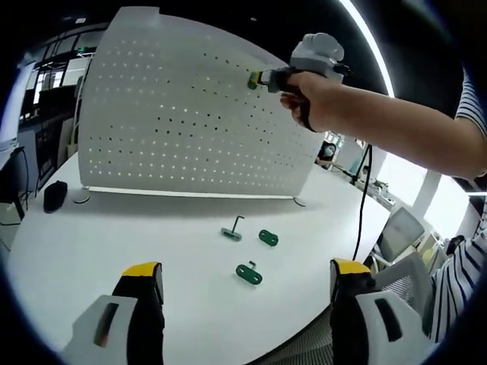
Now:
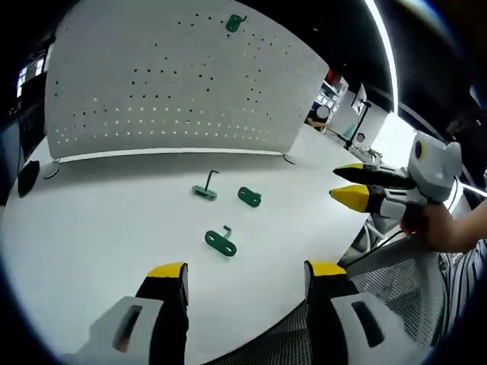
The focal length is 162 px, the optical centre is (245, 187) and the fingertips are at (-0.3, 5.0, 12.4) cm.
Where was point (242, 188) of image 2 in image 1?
[262, 231]
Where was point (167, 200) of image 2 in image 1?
[198, 239]
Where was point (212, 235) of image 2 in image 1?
[242, 268]
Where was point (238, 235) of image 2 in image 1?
[262, 268]
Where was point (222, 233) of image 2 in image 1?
[249, 266]
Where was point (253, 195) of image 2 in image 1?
[271, 235]
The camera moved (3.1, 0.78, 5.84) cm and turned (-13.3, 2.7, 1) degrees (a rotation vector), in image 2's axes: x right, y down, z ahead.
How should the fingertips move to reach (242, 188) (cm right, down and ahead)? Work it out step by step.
Match in image 1: (262, 231)
Lens distortion: too large to triangulate
Estimated depth ≈ 28.9 cm
Right of the camera = (x − centre x) × depth ÷ focal length = (242 − 245) × 28.9 ÷ 162 = -0.5 cm
Down from the camera = (y − centre y) × depth ÷ focal length = (188 − 187) × 28.9 ÷ 162 = 0.2 cm
From the fingertips = (right, down, depth) − fingertips = (-0.5, 0.2, 28.9) − (-0.3, 5.0, 12.4) = (-0.2, -4.8, 16.5) cm
Between the fingers? no
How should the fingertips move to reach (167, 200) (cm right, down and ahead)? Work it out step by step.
Match in image 1: (198, 239)
Lens distortion: too large to triangulate
Estimated depth ≈ 23.1 cm
Right of the camera ≈ -12.2 cm
Down from the camera ≈ 2.0 cm
From the fingertips = (right, down, depth) − fingertips = (-12.2, 2.0, 23.1) − (-0.3, 5.0, 12.4) = (-11.9, -3.0, 10.7) cm
Between the fingers? no
